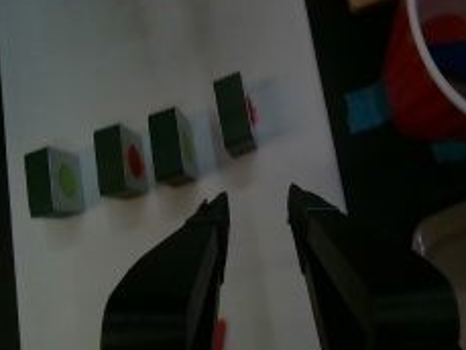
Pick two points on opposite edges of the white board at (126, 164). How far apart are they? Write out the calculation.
True size ≈ 26.9 cm
Edge pixels: (8, 173), (333, 149)
Size in pixels = √((333 - 8)² + (173 - 149)²) = 326 px
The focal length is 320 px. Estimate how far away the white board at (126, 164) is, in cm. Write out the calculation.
Distance = focal length × true size / size in pixels = 320 × 26.9 / 326 = 26.4 cm
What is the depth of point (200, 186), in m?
0.246
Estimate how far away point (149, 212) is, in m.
0.248
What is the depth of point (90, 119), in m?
0.263
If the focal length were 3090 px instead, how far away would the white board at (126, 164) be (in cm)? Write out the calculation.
Distance = focal length × true size / size in pixels = 3090 × 26.9 / 326 = 255.0 cm
